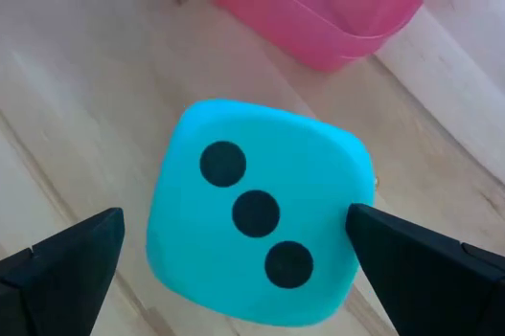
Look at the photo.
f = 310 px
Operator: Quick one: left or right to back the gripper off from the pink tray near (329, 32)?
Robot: left
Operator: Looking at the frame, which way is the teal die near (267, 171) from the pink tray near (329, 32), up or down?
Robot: down
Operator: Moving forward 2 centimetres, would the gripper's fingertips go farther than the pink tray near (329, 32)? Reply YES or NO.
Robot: NO
